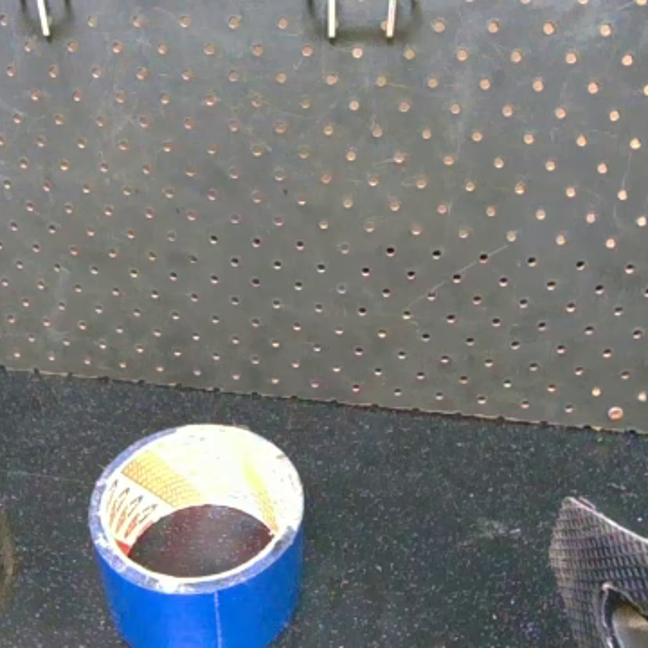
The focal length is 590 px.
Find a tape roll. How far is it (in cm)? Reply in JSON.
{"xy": [197, 501], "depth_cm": 28.9}
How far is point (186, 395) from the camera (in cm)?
38.6
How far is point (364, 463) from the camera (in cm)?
32.7
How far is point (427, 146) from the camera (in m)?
0.304
